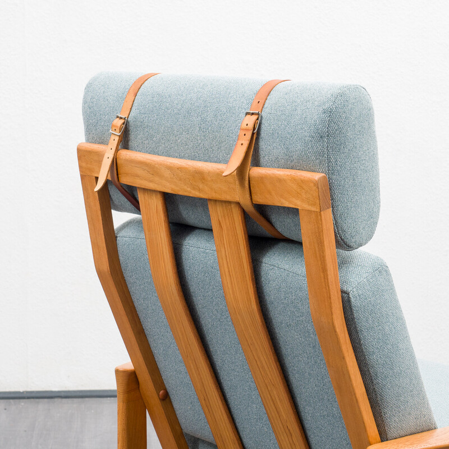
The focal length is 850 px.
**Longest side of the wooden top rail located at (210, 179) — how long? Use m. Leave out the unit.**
0.47

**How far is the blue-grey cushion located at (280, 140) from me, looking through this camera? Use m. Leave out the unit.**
1.49

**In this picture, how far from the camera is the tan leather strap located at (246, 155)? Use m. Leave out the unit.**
1.51

